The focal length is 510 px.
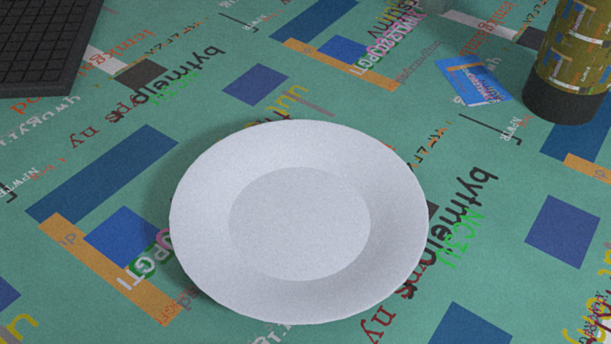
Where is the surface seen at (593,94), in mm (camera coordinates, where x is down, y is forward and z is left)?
(-75, 492, -278)

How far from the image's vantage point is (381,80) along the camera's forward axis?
56.9 cm

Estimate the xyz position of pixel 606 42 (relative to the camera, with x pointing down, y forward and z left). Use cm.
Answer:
(-11.4, 44.9, -26.5)

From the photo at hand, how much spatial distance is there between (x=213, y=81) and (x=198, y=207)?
0.626 ft

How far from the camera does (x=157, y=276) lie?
0.398 m

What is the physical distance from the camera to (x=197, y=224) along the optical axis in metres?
0.415

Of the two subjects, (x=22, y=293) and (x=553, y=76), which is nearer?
(x=22, y=293)

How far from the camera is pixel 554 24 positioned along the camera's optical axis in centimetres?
47.8

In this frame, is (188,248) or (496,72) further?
(496,72)

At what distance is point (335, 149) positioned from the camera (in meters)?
0.477

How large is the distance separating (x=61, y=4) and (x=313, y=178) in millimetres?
422

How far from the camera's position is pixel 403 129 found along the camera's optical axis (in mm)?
515

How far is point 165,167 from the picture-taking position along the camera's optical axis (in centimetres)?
47.6

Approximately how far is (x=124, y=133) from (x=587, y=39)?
0.442 m

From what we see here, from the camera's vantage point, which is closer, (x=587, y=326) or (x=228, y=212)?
(x=587, y=326)

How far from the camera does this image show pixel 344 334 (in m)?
0.367

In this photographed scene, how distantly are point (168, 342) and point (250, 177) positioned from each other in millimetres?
161
